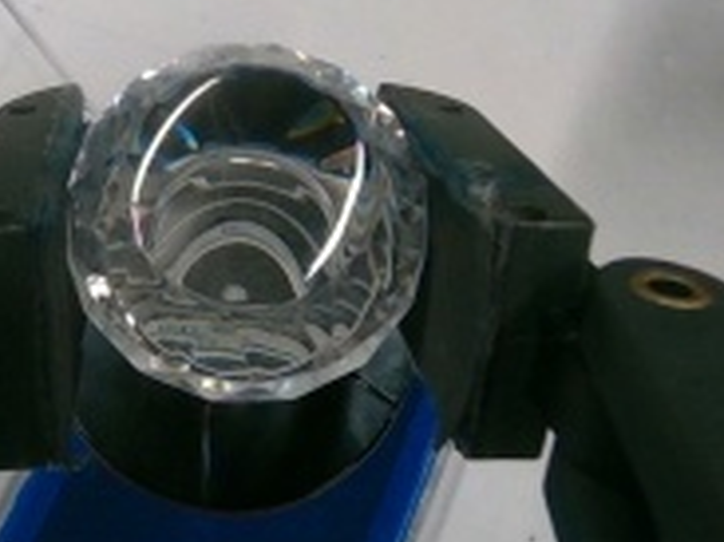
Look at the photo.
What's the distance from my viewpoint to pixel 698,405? 3 inches.
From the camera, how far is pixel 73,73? 10 inches.
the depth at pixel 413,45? 10 inches.
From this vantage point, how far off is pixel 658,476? 3 inches.
